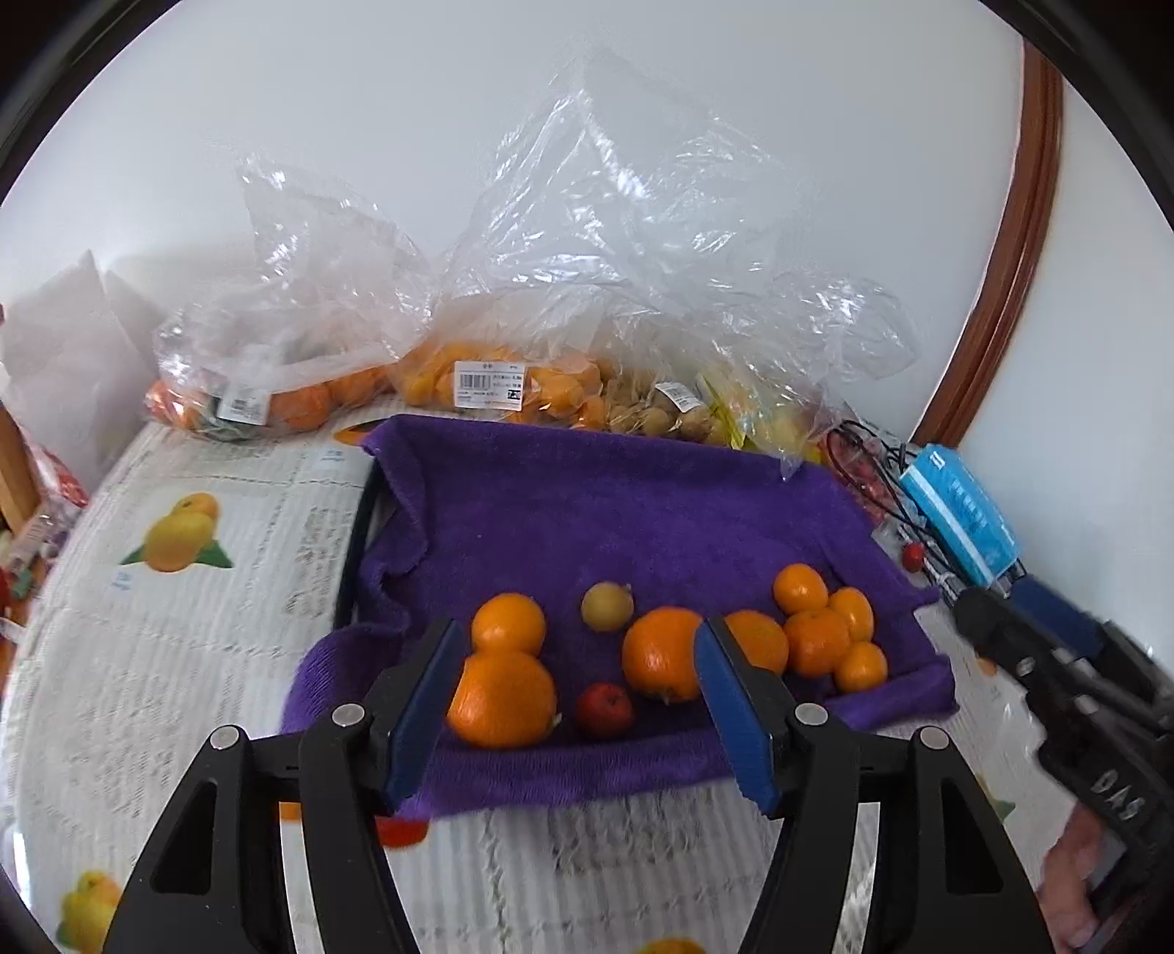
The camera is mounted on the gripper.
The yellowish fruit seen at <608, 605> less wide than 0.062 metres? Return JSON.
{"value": true}
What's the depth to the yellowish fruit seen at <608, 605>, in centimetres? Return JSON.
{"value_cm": 21.1}
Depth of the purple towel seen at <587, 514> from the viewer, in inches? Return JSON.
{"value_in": 11.2}
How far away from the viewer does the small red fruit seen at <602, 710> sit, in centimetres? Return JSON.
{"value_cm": 16.9}
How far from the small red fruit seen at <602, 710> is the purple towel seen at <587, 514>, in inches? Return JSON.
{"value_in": 5.5}
